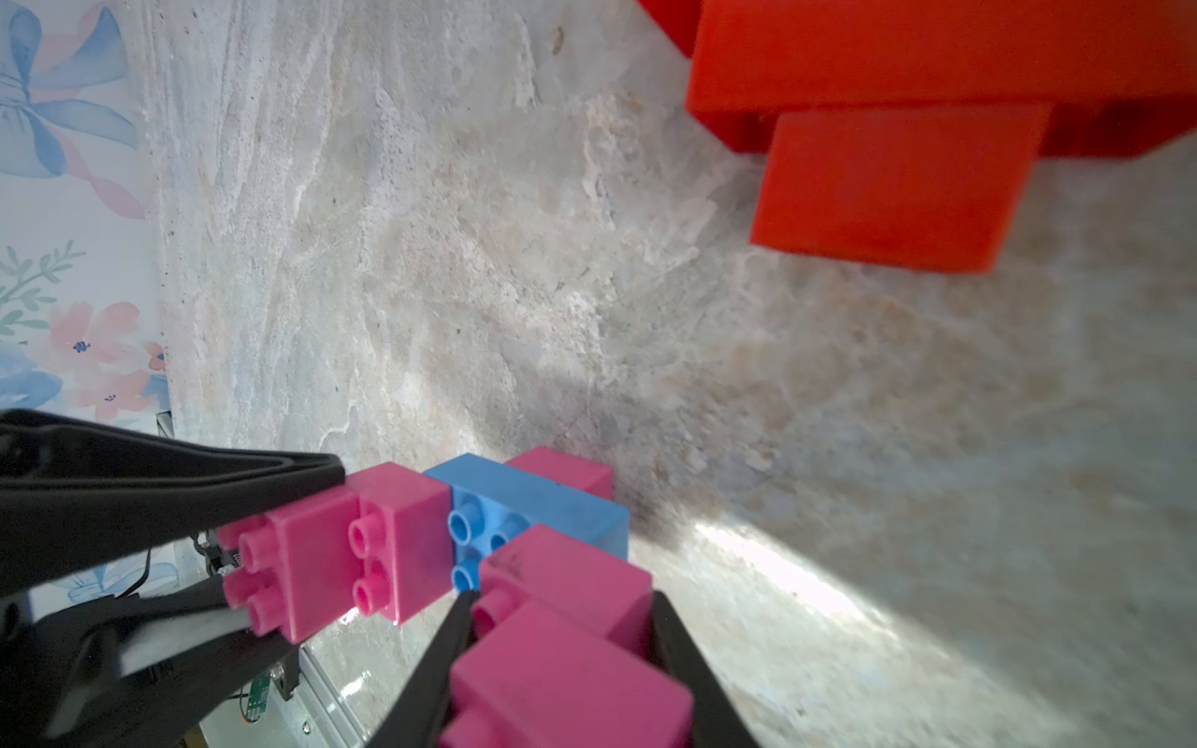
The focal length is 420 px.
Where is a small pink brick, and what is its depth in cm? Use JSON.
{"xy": [588, 476], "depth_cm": 12.8}
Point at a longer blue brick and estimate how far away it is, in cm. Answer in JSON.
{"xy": [505, 500], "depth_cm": 11.3}
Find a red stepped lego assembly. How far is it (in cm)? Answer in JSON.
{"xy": [904, 107], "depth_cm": 5.8}
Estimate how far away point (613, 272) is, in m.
0.123
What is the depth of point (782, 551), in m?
0.107
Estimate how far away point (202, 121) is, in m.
0.296
